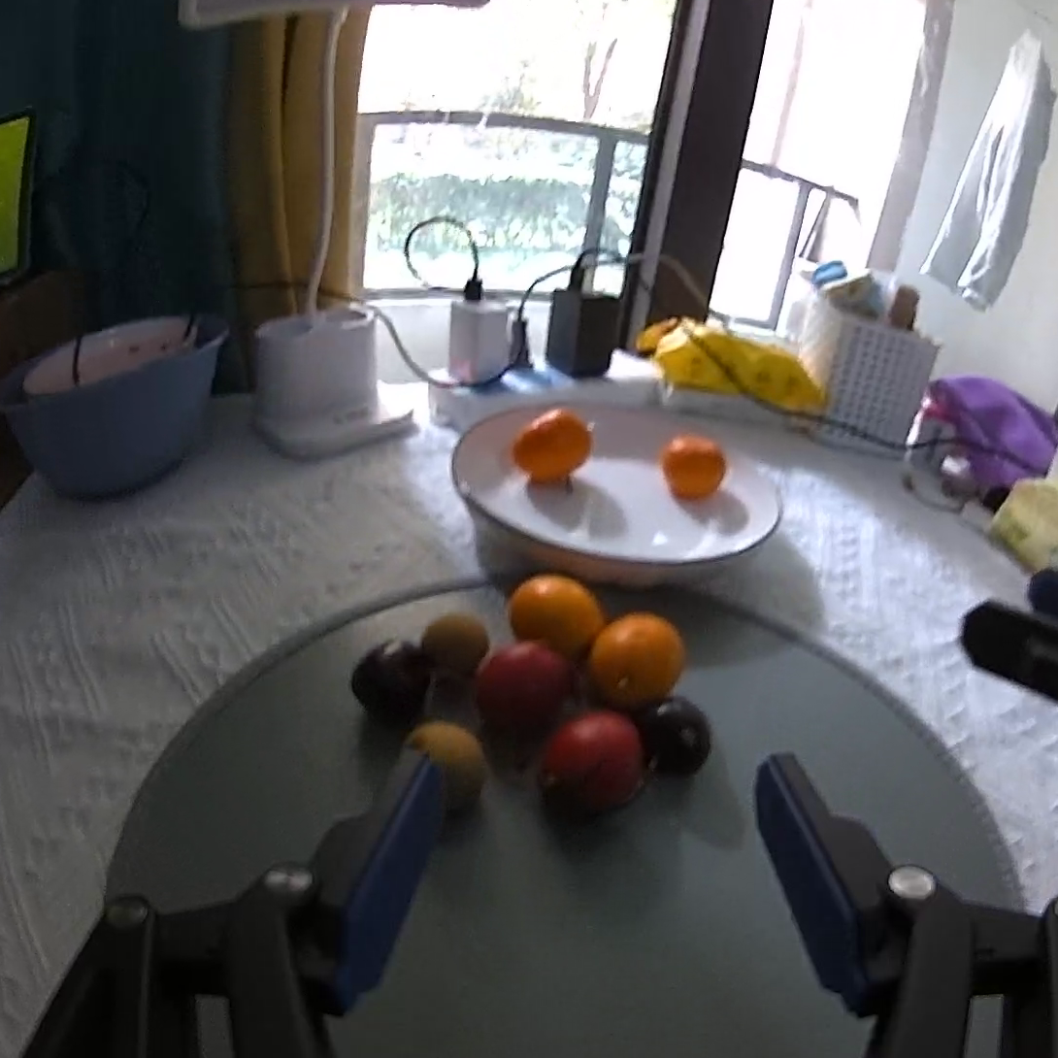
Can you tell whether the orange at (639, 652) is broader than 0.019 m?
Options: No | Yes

Yes

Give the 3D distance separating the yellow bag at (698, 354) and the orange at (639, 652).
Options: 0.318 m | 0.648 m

0.318 m

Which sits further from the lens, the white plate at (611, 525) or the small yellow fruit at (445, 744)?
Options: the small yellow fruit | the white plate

the white plate

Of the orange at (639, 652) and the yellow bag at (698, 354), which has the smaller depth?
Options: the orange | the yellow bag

the orange

